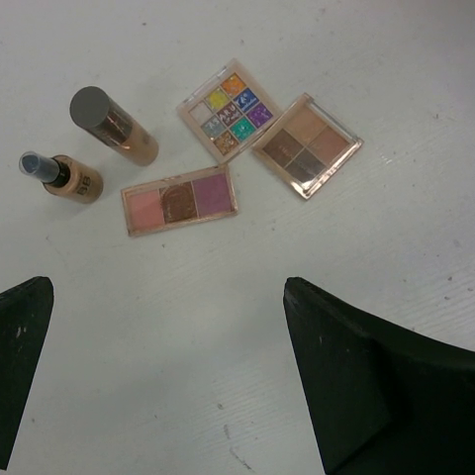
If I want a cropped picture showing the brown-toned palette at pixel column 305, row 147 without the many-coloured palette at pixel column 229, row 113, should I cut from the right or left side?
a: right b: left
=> b
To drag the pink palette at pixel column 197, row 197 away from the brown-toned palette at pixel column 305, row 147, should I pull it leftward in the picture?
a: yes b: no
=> a
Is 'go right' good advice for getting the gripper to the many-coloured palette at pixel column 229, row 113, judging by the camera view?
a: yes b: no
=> a
